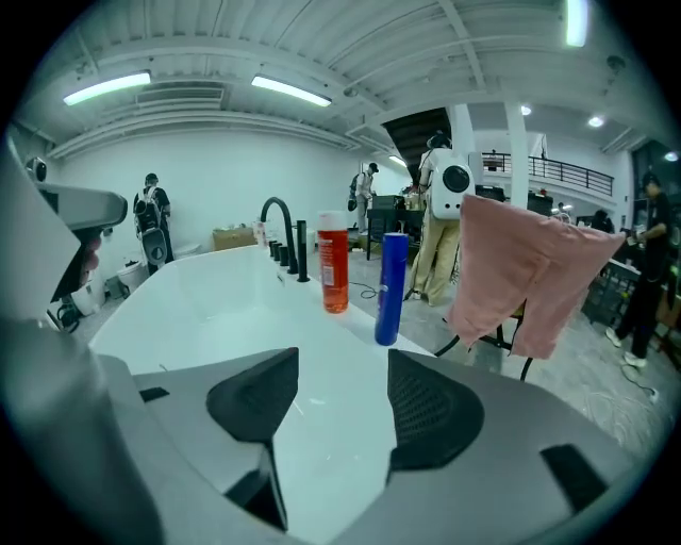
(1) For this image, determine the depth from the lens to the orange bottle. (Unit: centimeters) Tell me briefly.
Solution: Estimated at 31 cm.
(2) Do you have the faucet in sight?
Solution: yes
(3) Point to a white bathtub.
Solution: 214,309
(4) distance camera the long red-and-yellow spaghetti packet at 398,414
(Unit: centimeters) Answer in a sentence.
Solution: I can't see the long red-and-yellow spaghetti packet here.
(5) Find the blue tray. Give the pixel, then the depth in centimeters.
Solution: I can't tell, because I don't see any blue tray.
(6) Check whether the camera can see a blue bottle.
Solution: yes
